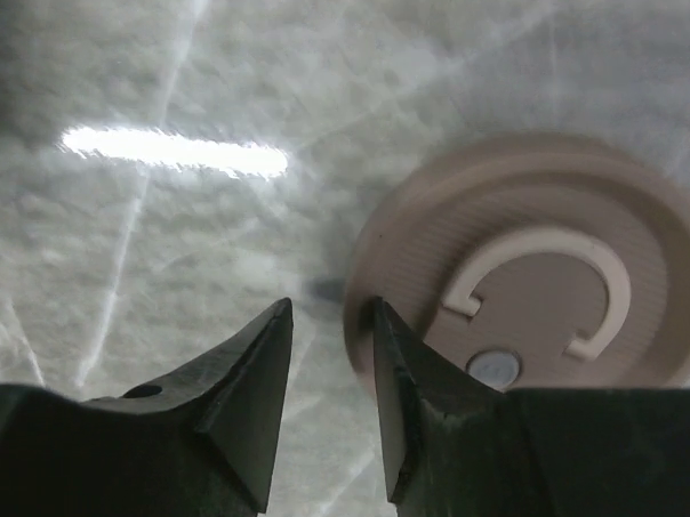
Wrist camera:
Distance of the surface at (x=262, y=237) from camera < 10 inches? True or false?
True.
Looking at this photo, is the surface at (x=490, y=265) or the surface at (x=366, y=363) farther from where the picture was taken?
surface at (x=366, y=363)
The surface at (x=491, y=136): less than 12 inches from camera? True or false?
True.
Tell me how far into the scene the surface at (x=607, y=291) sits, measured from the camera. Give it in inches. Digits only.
5.1
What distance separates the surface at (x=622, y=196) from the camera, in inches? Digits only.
4.6
